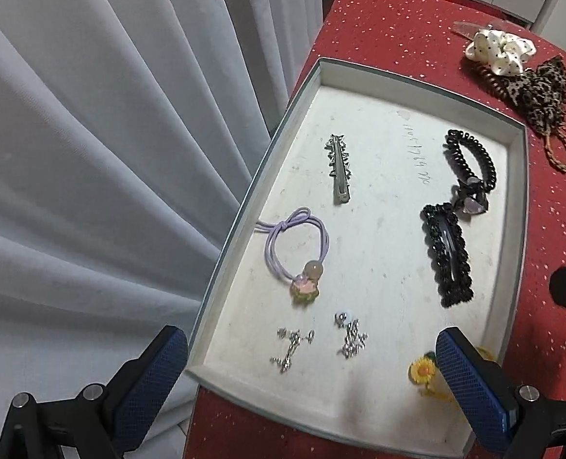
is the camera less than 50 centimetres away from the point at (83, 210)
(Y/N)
Y.

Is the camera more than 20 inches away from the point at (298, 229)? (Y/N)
N.

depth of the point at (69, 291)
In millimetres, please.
The point at (69, 291) sits about 257 millimetres away.

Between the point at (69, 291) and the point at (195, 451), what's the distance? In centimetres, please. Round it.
Straight line: 21 centimetres.

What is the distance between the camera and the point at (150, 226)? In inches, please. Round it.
14 inches from the camera.

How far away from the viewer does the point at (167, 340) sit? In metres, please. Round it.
That's 0.09 metres.

